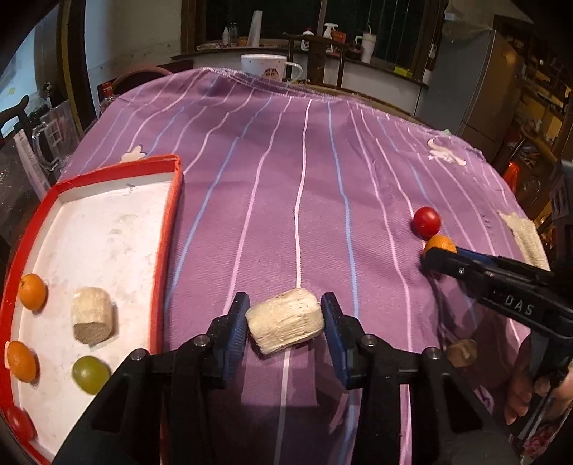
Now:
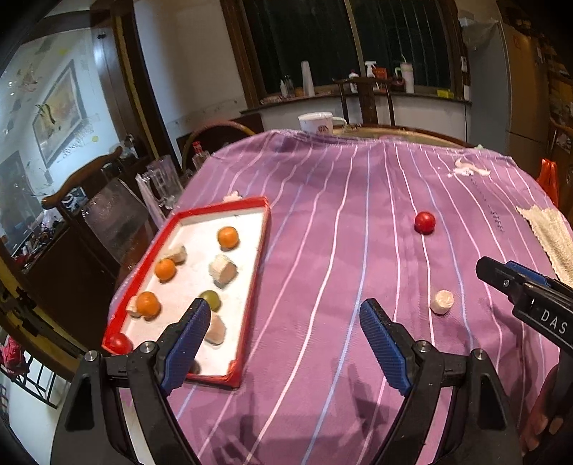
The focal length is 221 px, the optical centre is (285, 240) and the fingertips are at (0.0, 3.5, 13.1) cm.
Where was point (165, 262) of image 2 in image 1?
[30, 283]
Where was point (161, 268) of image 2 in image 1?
[27, 294]
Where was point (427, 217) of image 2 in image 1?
[432, 215]
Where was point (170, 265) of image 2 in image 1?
[37, 288]
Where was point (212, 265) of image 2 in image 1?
[77, 308]
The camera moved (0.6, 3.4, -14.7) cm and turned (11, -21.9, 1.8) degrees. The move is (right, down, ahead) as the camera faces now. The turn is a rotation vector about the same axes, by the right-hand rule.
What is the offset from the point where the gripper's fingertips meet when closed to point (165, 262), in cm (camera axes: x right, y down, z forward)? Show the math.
In image 1: (30, 283)
Lens distortion: too large to triangulate
Depth by eye ≈ 30.2 cm
Right of the camera ≈ -18.4 cm
Down from the camera ≈ 3.3 cm
From the fingertips = (right, down, depth) - fingertips = (-18.4, 3.3, 30.2) - (0.0, 3.5, 13.1) = (-18.4, -0.2, 17.1) cm
Between the fingers? no
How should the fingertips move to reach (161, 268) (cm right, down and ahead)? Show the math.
In image 1: (27, 294)
Lens distortion: too large to triangulate
Depth by eye ≈ 29.6 cm
Right of the camera ≈ -18.9 cm
Down from the camera ≈ 4.2 cm
From the fingertips = (right, down, depth) - fingertips = (-18.9, 4.2, 29.6) - (0.0, 3.5, 13.1) = (-18.9, 0.7, 16.5) cm
Between the fingers? no
